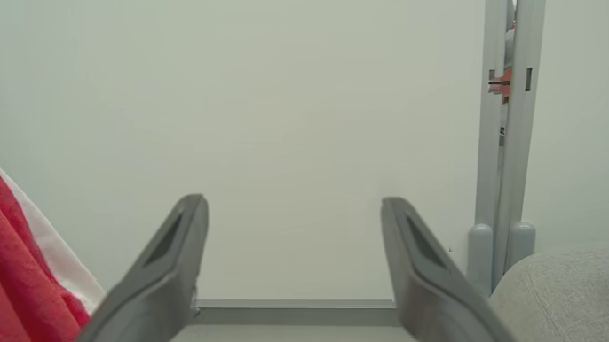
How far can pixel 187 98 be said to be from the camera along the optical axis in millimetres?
737

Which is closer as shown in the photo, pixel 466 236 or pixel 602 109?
pixel 602 109

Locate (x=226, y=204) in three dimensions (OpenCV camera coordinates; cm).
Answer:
(-14.4, 6.3, 79.8)

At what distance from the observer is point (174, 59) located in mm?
715

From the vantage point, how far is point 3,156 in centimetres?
80.4

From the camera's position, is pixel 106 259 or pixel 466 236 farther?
pixel 106 259

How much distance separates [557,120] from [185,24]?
0.605 m

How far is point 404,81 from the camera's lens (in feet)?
2.276

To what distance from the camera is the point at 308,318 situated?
35.66 inches

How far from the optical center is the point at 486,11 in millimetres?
651

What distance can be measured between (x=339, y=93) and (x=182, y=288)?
2.119 ft

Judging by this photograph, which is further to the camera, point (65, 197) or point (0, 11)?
point (65, 197)

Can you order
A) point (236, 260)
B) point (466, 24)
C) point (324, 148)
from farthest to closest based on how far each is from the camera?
point (236, 260), point (324, 148), point (466, 24)

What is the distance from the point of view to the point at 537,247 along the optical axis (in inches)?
29.96

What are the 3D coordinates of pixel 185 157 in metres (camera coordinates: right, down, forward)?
(-0.213, -0.024, 0.773)

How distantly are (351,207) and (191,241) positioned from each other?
0.690 metres

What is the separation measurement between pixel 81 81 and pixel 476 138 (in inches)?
26.66

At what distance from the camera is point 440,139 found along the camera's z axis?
719 mm

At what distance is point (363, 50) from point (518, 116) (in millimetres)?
262

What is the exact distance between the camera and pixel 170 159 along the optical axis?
77.7 cm

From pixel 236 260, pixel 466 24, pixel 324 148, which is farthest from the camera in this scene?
pixel 236 260

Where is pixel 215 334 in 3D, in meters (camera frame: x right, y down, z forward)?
(-0.186, 0.343, 0.894)

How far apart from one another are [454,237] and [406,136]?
202 millimetres
